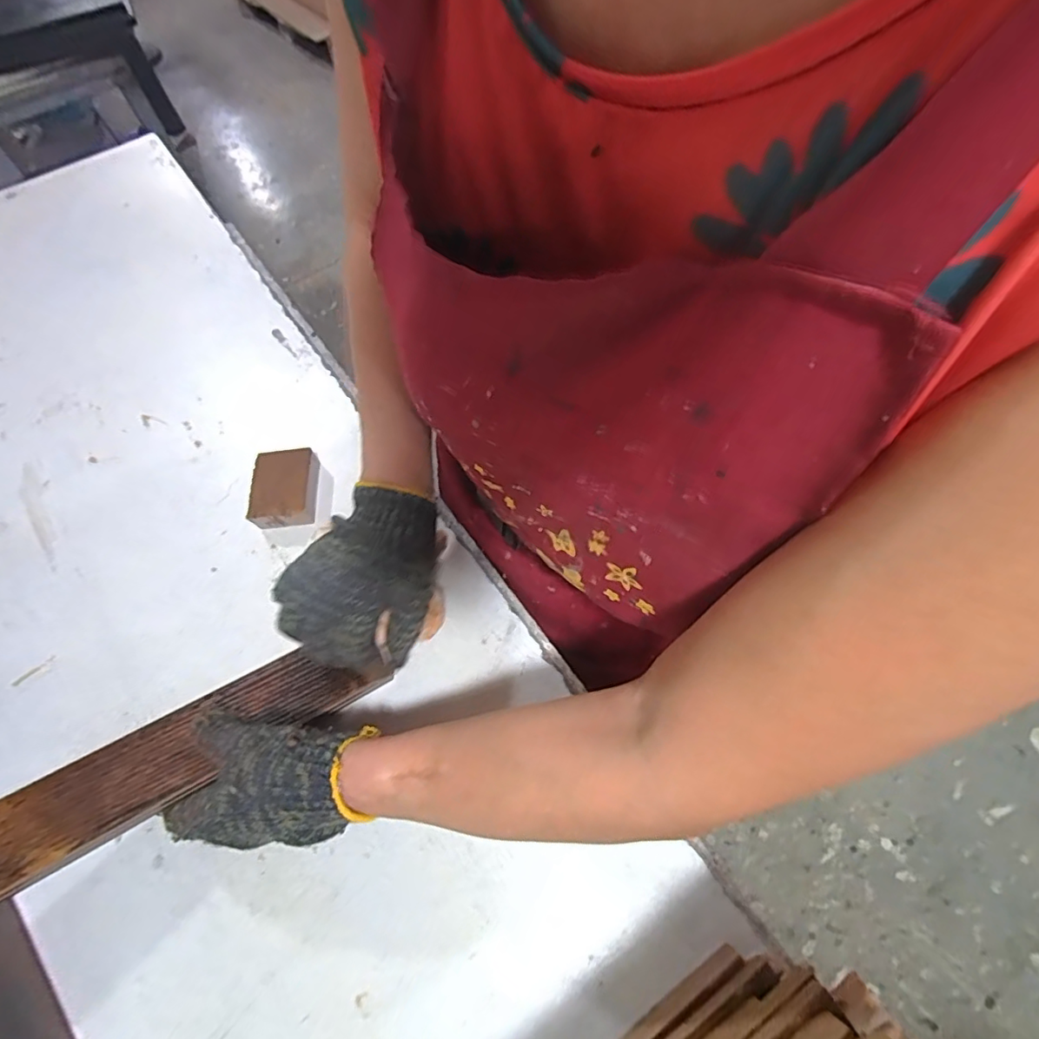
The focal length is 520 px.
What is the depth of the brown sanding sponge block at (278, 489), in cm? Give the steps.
Edges: (283, 450), (282, 527)
True size ~ 7.0 cm
Apparent size = sqrt((283 - 282)**2 + (527 - 450)**2) = 77 px
Depth = focal length * true size / apparent size = 520 * 7.0 / 77 = 47.3 cm
